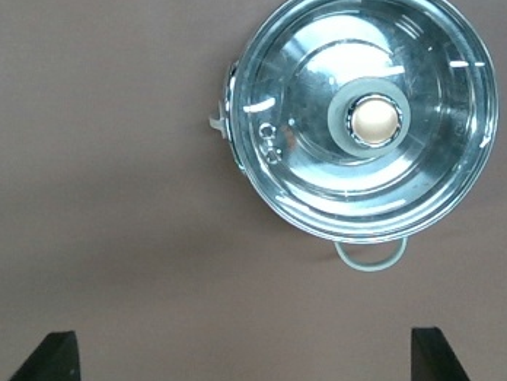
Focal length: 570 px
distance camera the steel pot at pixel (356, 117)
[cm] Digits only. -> 45.6
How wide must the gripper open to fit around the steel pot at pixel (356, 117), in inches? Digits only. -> 9.4
